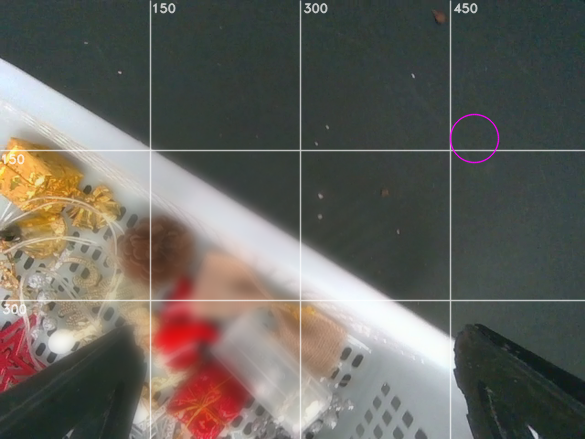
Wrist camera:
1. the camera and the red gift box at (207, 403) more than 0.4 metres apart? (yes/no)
no
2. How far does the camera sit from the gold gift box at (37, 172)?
About 0.210 metres from the camera.
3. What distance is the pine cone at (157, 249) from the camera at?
The pine cone at (157, 249) sits about 0.207 metres away.
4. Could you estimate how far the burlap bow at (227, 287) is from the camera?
The depth is 0.231 metres.
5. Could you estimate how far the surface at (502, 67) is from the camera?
0.241 metres.
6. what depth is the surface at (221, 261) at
Roughly 0.228 metres from the viewpoint.
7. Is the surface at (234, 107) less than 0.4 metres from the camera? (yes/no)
yes
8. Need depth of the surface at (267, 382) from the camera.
Roughly 0.220 metres from the viewpoint.
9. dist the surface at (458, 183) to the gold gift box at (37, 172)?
Roughly 0.267 metres in a straight line.
